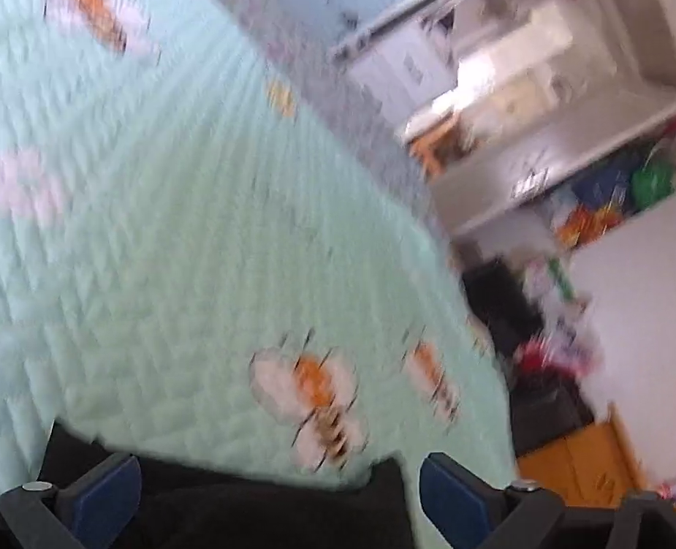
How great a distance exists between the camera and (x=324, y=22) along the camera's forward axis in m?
2.26

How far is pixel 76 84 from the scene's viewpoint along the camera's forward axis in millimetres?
321

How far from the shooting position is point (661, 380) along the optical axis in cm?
181.8

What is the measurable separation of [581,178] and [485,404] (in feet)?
7.49

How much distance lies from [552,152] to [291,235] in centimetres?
264.1

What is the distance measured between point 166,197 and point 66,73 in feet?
0.37

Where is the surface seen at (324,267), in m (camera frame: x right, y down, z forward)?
(-0.013, -0.007, 0.536)

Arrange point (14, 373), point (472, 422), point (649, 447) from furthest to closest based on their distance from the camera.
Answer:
point (649, 447), point (472, 422), point (14, 373)

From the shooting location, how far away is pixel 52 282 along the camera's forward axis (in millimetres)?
221

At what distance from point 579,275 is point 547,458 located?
1.27 metres

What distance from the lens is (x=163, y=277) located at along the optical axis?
11.69 inches

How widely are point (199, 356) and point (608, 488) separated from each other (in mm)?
1324

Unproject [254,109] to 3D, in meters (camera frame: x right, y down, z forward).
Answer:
(-0.095, -0.197, 0.621)

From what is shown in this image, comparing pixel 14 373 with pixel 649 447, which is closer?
pixel 14 373

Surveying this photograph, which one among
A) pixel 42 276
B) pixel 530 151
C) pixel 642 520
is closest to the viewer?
pixel 642 520

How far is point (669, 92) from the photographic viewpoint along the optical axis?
2.46 metres

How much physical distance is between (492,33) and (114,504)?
3103 millimetres

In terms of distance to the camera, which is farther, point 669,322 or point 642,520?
point 669,322

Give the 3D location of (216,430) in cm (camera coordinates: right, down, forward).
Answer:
(-6.2, 8.0, 26.8)

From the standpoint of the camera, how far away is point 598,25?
2.84 m

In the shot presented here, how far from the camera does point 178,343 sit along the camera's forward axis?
0.913ft

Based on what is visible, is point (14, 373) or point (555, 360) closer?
point (14, 373)

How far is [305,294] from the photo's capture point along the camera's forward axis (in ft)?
1.51
